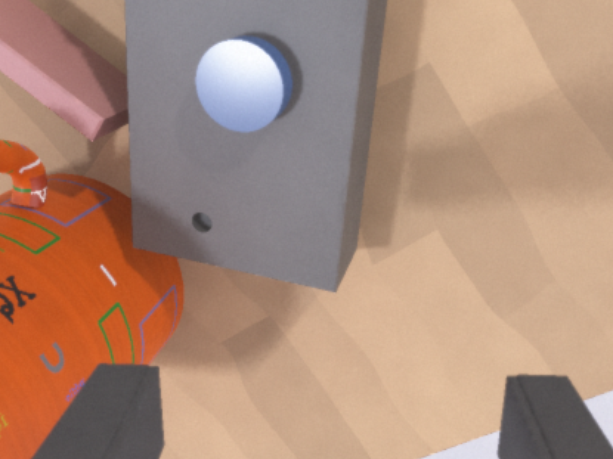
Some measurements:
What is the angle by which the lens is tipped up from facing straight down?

31 deg

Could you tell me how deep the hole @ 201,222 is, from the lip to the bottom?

0.4 cm

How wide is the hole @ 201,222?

0.7 cm

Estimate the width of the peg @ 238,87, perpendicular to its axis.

2.4 cm

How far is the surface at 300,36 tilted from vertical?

90 deg

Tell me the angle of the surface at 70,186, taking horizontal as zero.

88 deg

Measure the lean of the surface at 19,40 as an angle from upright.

0 deg

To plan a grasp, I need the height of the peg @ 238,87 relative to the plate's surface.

0.7 cm

